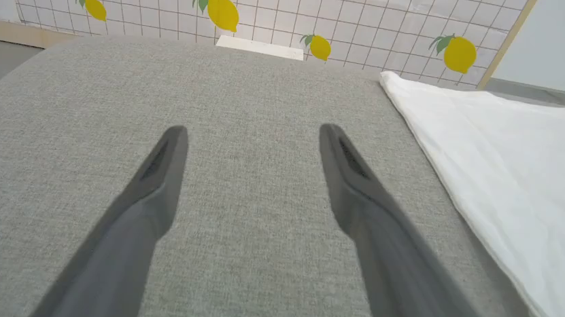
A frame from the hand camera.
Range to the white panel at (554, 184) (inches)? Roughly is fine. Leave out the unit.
10
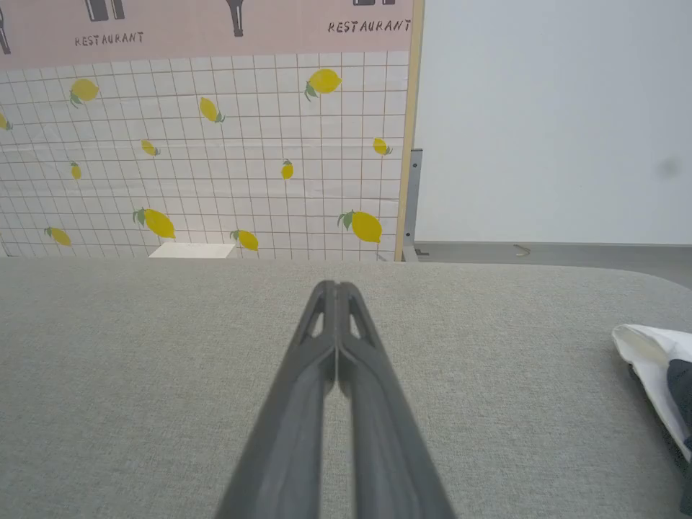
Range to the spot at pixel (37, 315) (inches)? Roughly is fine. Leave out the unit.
14
